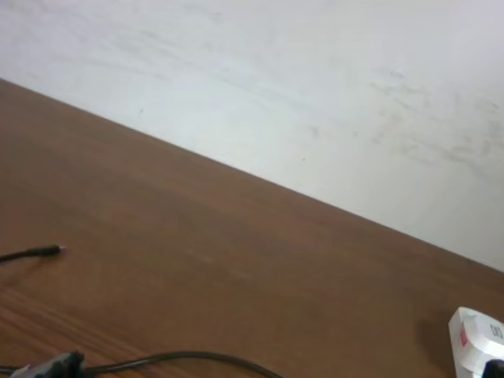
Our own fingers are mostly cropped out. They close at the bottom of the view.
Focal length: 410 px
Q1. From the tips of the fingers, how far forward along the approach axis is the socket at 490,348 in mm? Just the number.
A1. 197

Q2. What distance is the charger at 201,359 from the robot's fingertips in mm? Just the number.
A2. 233

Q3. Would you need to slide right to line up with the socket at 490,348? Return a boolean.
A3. True

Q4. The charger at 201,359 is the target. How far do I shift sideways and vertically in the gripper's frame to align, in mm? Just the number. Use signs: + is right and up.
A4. -65, -149

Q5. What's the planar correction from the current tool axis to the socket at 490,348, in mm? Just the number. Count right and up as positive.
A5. 170, -163

